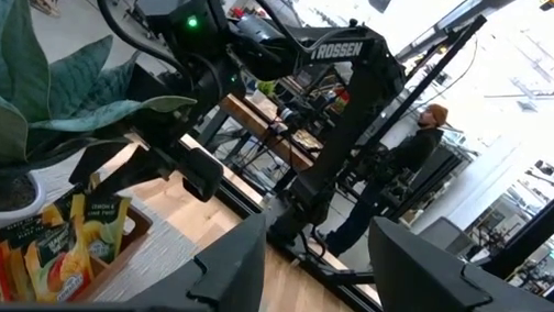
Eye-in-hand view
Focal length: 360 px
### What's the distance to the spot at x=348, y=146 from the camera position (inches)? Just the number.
25.5

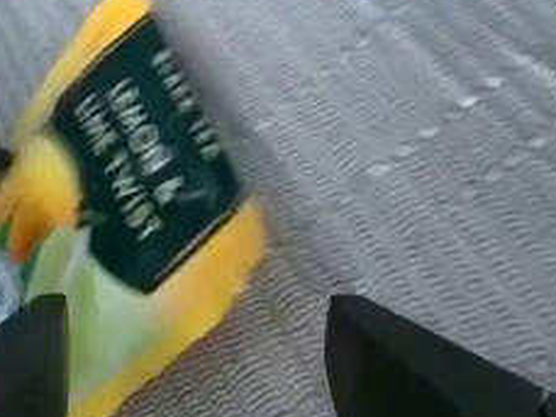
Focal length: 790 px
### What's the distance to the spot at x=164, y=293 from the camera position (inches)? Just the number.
5.1

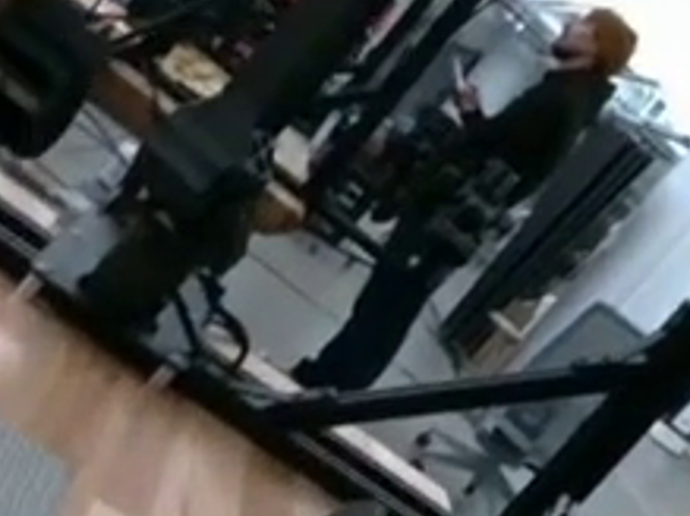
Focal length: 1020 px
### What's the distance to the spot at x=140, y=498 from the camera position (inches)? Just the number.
24.2

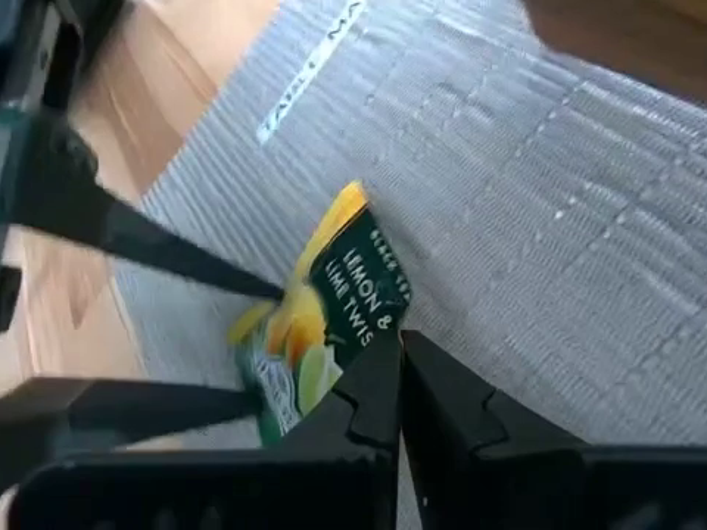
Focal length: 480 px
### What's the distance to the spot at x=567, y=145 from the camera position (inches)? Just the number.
4.4

